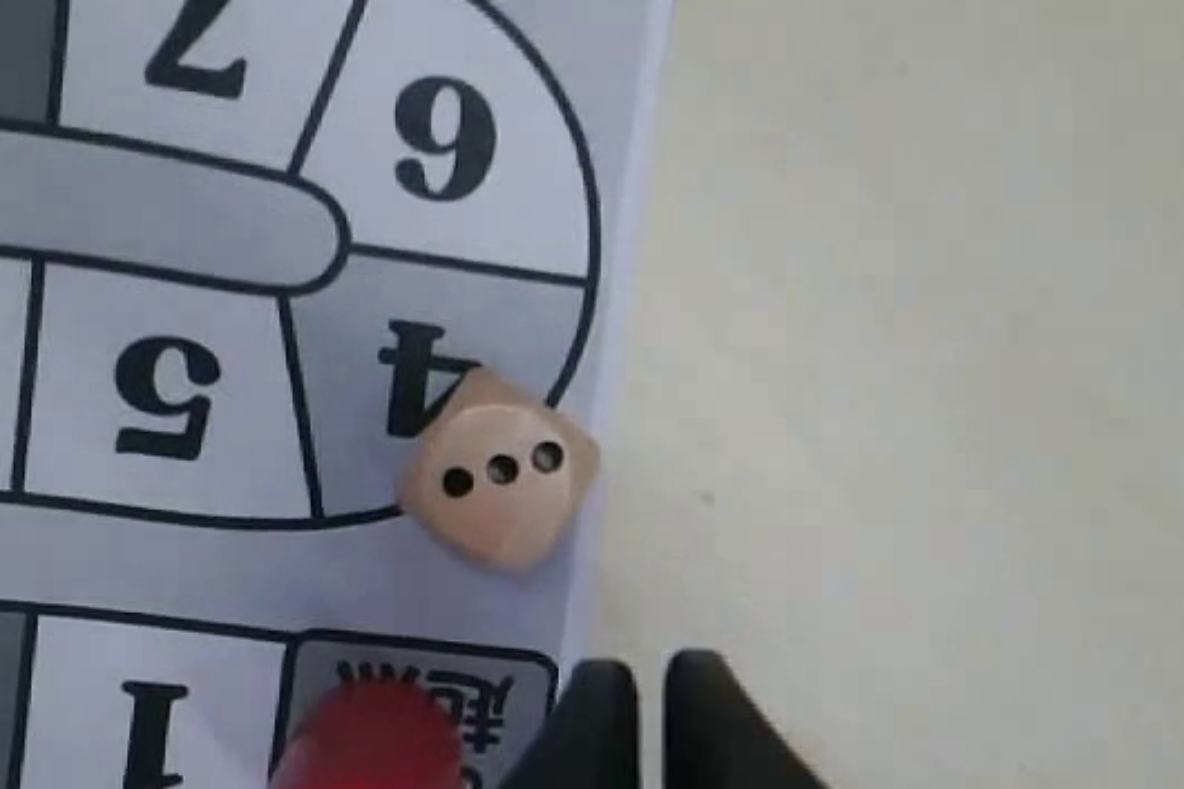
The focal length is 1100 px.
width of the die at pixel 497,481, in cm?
About 3.0 centimeters across.
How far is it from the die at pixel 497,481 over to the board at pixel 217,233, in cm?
Approximately 7.5 centimeters.
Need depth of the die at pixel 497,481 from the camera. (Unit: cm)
The camera is 19.4 centimeters from the die at pixel 497,481.
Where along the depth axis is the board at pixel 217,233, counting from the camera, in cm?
That's 21.2 centimeters.
